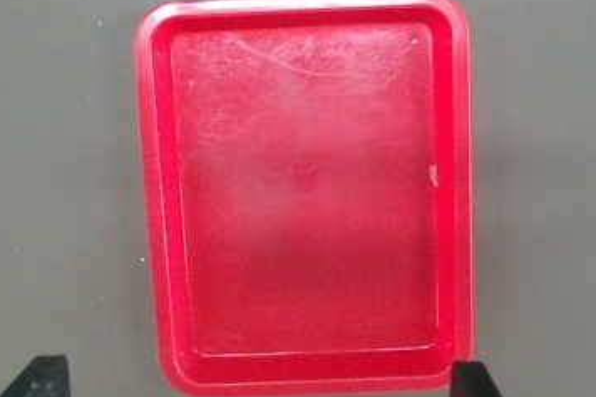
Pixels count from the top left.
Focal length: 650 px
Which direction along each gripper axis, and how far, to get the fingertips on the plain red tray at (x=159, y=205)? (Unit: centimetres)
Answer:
11.0 cm to the left; 3.9 cm down; 37.5 cm forward
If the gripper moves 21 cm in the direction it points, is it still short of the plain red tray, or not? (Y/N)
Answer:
Y
